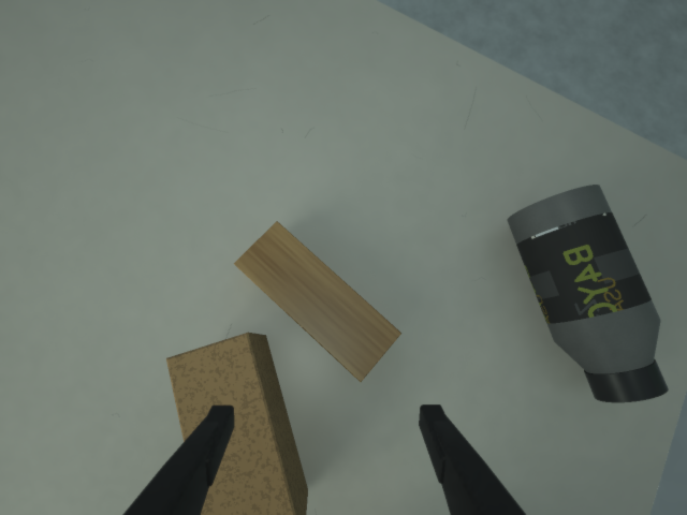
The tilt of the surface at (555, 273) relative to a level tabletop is 62°.
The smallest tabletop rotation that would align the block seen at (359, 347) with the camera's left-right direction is 42°.
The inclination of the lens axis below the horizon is 76°.
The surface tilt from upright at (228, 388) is 90°.
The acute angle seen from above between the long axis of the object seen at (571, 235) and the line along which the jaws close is 75°.
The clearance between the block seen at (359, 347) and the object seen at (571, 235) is 8 cm.
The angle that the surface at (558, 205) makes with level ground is 31°.
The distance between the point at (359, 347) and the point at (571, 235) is 11 cm.
